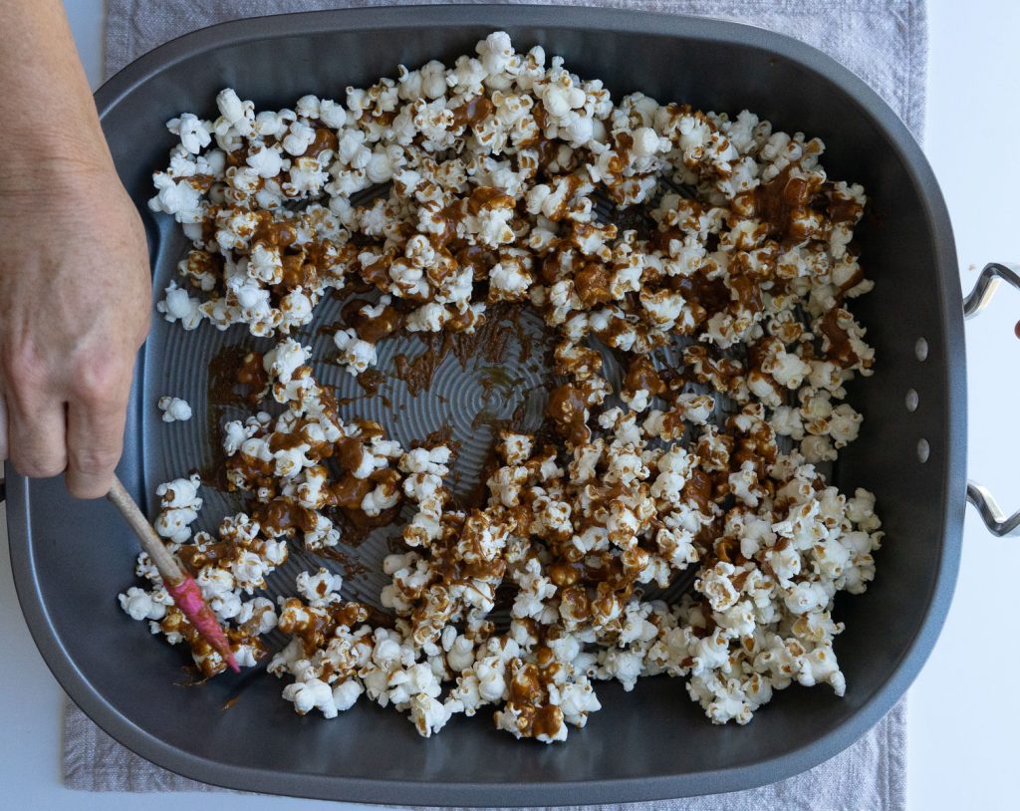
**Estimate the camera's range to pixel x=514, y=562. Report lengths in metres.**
0.630 metres

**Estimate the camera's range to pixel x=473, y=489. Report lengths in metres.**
0.649 metres

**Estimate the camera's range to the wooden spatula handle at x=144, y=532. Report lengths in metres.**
0.585 metres

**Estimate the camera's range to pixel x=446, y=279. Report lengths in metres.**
0.621 metres

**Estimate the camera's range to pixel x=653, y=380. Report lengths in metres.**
0.638 metres

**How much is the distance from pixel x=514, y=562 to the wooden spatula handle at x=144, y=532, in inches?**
6.5 inches

